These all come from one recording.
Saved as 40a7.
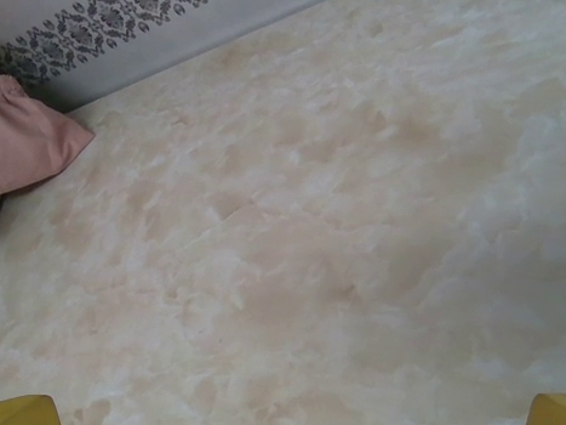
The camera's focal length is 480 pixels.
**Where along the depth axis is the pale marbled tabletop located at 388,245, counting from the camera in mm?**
That's 306 millimetres.

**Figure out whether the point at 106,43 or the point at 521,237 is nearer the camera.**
The nearer one is the point at 521,237.

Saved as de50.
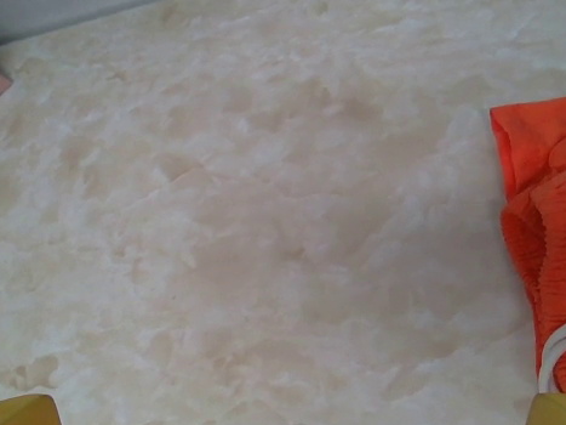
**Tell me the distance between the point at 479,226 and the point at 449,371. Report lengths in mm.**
~95 millimetres

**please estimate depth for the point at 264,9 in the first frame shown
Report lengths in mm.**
It's roughly 569 millimetres from the lens.

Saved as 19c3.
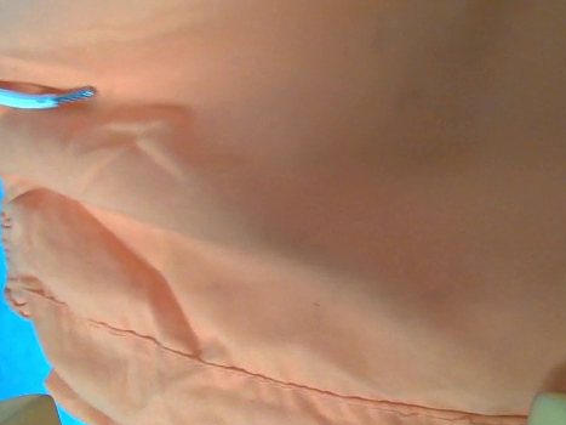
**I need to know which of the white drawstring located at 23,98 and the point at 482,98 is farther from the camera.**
Probably the white drawstring located at 23,98.

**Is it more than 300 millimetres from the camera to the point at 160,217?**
No.

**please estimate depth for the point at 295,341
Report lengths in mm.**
The point at 295,341 sits about 126 millimetres away.

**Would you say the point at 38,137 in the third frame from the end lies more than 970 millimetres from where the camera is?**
No.

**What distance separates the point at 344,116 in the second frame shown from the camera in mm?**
The camera is 388 millimetres from the point at 344,116 in the second frame shown.

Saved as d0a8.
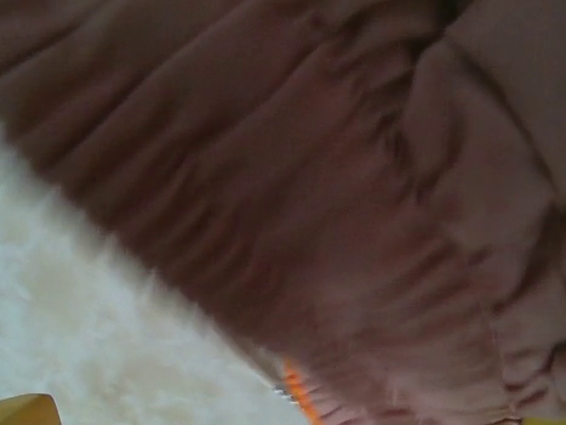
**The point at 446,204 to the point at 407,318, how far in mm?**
Approximately 23 millimetres.

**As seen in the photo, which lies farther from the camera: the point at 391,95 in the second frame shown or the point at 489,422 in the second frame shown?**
I think the point at 391,95 in the second frame shown.

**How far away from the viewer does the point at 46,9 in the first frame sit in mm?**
Roughly 619 millimetres from the viewpoint.

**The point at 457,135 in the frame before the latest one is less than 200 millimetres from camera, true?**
Yes.

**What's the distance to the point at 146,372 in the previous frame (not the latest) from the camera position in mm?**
That's 159 millimetres.

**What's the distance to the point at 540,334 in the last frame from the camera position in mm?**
I'd say 83 millimetres.

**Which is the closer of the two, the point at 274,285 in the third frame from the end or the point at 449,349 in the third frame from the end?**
I'd say the point at 449,349 in the third frame from the end.

